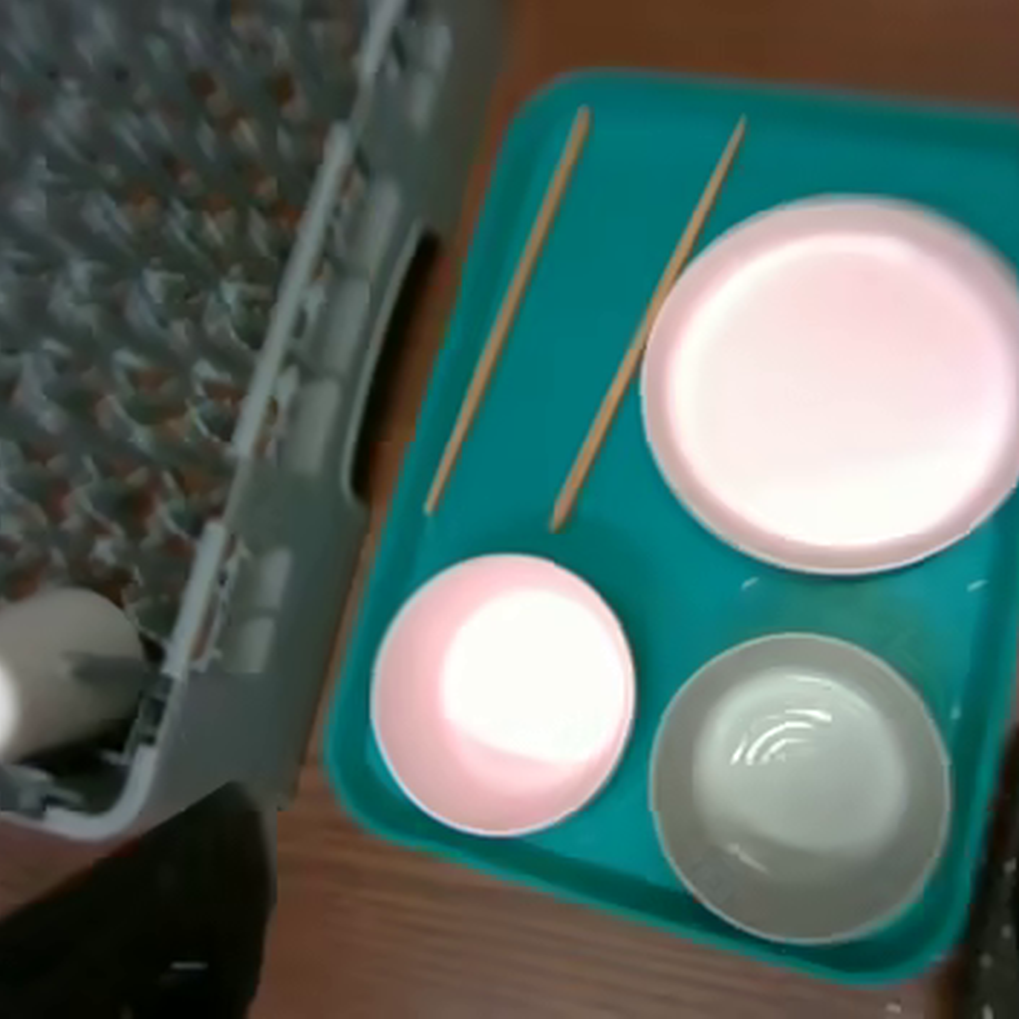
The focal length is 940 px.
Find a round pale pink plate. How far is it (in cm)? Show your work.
Pixel: (841, 370)
Endpoints: (844, 197), (844, 573)
Span in the image = 573 − 197 = 376 px
True span ≈ 18.7 cm
Depth = focal length × true span ÷ span in the image = 940 × 18.7 ÷ 376 = 46.8 cm
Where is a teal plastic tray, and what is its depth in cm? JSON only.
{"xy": [971, 163], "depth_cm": 48.0}
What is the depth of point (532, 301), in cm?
50.8
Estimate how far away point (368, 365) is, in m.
0.476
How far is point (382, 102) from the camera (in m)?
0.456
